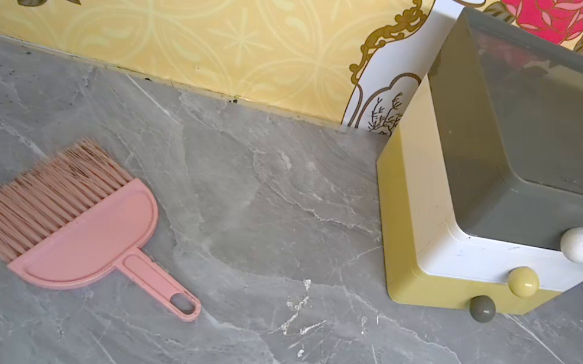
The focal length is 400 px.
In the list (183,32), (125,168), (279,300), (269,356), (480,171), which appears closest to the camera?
(480,171)

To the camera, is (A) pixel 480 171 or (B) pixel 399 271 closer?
(A) pixel 480 171

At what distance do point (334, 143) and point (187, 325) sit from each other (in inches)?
11.13

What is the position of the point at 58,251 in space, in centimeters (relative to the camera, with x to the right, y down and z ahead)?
(-18.9, 5.8, 37.6)

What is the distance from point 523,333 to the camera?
42.9cm

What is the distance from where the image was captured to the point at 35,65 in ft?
1.62

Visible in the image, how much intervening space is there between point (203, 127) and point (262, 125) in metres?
0.07

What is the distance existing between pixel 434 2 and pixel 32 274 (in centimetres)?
45.8

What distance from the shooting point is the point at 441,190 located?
0.35 m

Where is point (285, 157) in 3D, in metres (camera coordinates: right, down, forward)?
(-0.003, -0.025, 0.503)

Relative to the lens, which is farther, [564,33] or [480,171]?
[564,33]

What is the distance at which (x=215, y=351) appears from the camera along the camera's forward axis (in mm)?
356

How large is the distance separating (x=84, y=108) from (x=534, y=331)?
0.57 metres

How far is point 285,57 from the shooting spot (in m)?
0.51

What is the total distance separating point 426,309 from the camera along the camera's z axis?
42.1cm

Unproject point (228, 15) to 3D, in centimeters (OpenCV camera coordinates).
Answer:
(-6.2, -16.7, 48.3)

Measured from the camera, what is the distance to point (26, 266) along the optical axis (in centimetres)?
36.3

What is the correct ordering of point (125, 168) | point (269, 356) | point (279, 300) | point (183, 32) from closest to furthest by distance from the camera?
point (269, 356) → point (279, 300) → point (125, 168) → point (183, 32)

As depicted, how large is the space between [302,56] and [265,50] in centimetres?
4.4

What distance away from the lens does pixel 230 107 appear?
52.7 centimetres

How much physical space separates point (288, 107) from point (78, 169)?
25.6 cm

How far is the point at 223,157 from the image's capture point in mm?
481

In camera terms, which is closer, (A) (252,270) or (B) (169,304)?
(B) (169,304)
